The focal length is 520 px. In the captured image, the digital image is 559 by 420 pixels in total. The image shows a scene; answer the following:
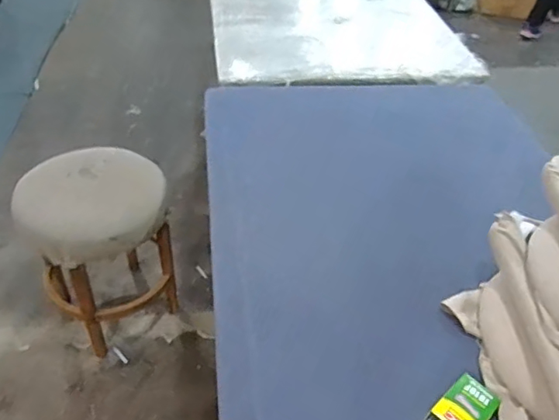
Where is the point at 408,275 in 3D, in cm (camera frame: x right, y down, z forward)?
(28.7, 14.7, 114.4)

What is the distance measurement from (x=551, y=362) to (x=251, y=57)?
4.910 feet

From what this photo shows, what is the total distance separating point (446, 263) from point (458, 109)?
727 mm

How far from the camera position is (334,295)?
109.9cm

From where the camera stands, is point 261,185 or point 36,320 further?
point 36,320

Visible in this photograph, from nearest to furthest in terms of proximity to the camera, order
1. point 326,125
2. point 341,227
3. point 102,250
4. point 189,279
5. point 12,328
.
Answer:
point 341,227 → point 102,250 → point 326,125 → point 12,328 → point 189,279

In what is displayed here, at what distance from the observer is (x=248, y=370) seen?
3.045 ft

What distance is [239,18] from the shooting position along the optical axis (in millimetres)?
2194

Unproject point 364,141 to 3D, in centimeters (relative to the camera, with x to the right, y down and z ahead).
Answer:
(25.7, -20.6, 156.0)

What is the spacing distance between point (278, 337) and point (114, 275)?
1.333m

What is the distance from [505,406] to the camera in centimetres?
90.4

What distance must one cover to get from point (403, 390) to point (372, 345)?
0.359 feet

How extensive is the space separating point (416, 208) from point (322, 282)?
0.363 metres

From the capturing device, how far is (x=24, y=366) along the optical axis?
5.663ft

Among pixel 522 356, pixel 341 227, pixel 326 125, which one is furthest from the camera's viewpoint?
pixel 326 125

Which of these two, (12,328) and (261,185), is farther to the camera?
(12,328)

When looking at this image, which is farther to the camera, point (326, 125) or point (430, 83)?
point (430, 83)

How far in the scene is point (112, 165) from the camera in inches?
64.89

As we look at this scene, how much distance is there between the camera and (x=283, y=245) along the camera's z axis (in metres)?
1.171

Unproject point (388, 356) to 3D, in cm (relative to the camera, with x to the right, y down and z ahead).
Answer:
(21.1, 28.4, 99.4)

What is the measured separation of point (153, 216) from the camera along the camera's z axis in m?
1.482

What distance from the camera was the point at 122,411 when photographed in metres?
1.629

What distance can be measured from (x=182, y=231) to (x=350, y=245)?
1281mm
